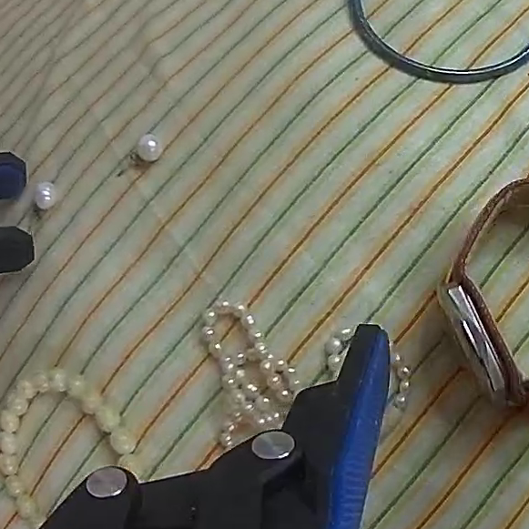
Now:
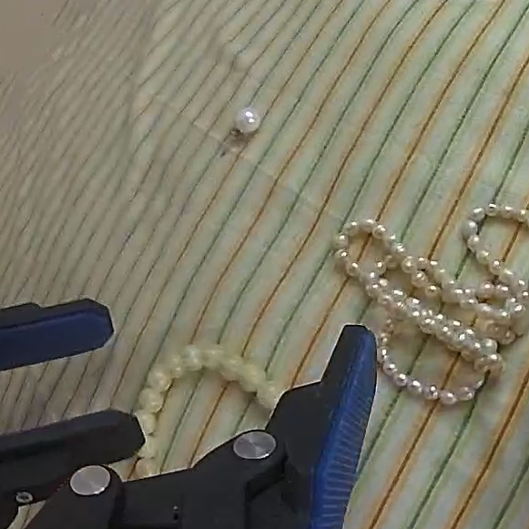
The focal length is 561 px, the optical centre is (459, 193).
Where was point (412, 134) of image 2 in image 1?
[304, 222]
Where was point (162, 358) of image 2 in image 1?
[31, 367]
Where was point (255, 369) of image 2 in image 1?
[111, 411]
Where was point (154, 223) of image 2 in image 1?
[43, 223]
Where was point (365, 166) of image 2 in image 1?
[251, 241]
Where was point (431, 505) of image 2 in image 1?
out of view
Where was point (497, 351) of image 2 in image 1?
hidden
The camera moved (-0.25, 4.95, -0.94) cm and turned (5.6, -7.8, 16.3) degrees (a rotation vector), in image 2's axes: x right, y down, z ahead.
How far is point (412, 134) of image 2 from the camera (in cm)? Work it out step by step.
Match in image 1: (304, 222)
Lens distortion: small
Corrected for the turn = (304, 222) rotated by (-5.6, 7.8, -16.3) degrees = (403, 307)
Parallax in y = 307 − 134 = 173 px
Pixels from centre = 307 − 193 = 114 px
Depth = (focal length × move down − pixels from centre × move ahead) / parallax = (561 × 4.95 − 114 × (-0.94)) / 173 = (2776.95 − (-107.16)) / 173 = 2884.11 / 173 = 16.7 cm
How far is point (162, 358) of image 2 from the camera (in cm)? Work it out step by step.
Match in image 1: (31, 367)
Lens distortion: too large to triangulate
Depth ≈ 14.9 cm
